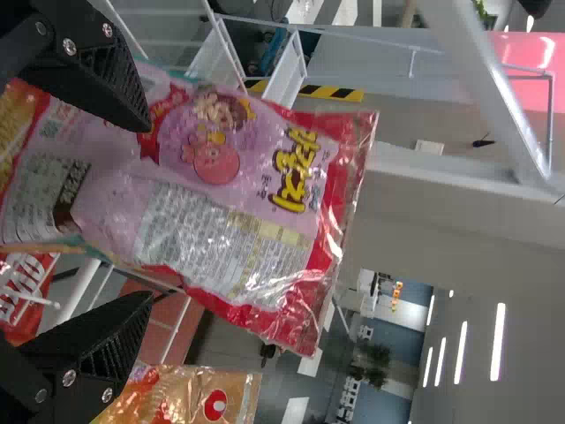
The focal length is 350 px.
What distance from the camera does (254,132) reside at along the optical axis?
0.686 ft

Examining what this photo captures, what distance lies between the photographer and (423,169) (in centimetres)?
24.4

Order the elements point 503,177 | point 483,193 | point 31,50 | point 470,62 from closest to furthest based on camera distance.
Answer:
point 31,50 < point 470,62 < point 503,177 < point 483,193

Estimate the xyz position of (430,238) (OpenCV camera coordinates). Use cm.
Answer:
(61.7, 12.1, 148.9)

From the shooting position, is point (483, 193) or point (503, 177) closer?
point (503, 177)

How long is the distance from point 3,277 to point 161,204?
0.140 meters

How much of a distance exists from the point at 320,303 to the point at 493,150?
1.478 metres

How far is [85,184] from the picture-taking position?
0.606 ft

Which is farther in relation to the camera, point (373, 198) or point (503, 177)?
point (373, 198)

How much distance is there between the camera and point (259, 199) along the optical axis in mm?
204

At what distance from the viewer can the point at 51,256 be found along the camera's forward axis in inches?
10.07

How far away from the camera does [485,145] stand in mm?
1440

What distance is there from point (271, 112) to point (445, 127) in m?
1.555

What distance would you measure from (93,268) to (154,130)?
5.83 inches

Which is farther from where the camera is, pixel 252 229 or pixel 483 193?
pixel 483 193

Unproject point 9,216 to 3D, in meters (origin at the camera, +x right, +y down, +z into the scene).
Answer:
(-0.153, 0.004, 0.190)

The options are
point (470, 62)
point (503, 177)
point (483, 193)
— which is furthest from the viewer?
point (483, 193)

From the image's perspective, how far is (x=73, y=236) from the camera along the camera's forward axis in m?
0.189

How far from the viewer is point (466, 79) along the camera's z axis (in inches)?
7.09

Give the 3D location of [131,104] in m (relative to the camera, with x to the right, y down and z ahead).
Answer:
(-0.060, -0.041, 0.133)

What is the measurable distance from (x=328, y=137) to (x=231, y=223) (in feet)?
0.281

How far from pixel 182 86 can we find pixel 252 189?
0.078 meters

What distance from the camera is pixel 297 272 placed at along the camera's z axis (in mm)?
217
